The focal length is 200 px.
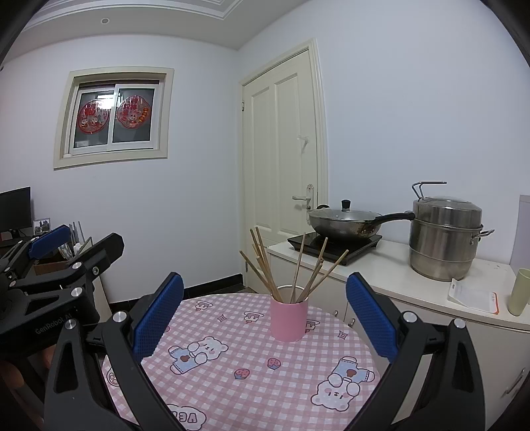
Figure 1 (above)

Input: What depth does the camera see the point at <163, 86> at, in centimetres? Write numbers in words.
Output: One hundred thirty-eight centimetres
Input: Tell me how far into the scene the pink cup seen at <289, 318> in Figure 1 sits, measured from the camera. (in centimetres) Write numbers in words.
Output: Thirty-eight centimetres
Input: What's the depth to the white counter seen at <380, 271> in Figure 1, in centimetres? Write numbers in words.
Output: Fifty-seven centimetres
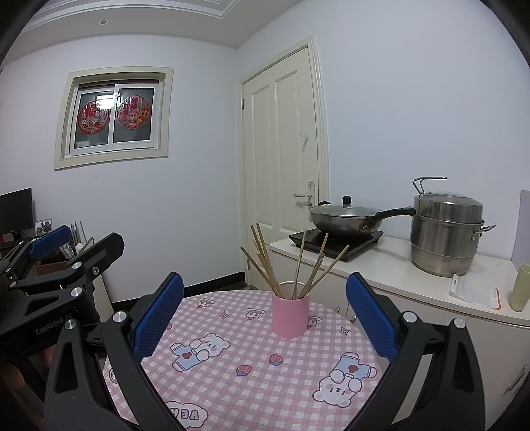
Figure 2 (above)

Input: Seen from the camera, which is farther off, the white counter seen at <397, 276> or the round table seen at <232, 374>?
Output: The white counter
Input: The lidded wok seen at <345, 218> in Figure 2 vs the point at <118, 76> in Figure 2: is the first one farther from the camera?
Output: No
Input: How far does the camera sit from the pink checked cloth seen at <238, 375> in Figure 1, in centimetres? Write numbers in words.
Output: Twenty-nine centimetres
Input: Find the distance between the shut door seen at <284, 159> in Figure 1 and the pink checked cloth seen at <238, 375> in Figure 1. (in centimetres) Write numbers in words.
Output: One hundred thirty-three centimetres
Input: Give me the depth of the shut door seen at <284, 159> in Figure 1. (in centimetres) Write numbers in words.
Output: One hundred forty-one centimetres
